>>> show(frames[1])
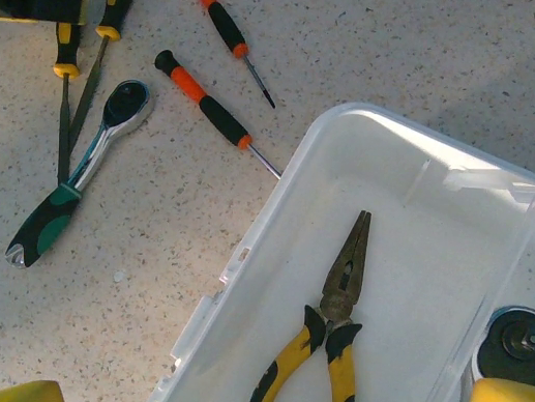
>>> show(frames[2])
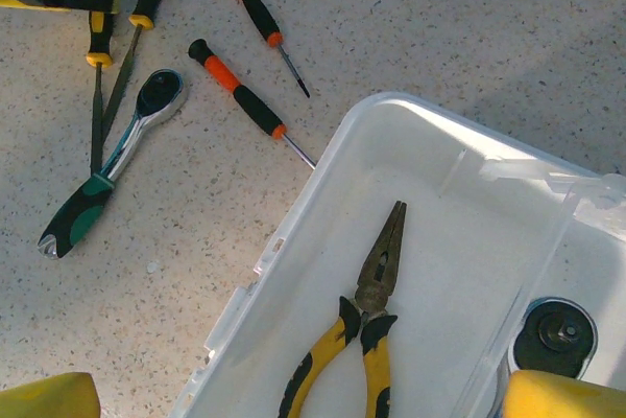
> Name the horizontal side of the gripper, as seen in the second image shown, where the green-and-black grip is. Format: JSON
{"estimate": "left"}
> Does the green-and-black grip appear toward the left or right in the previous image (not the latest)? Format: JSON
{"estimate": "left"}
